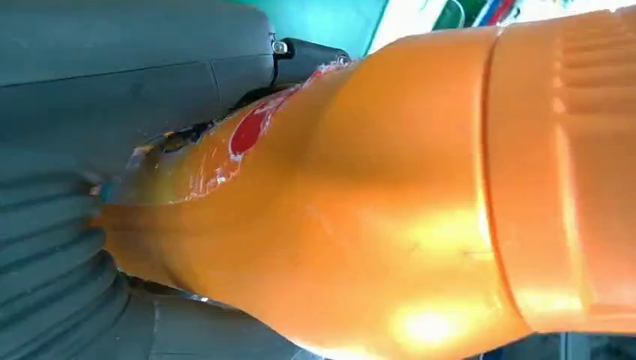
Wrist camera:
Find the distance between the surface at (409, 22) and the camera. 92 centimetres
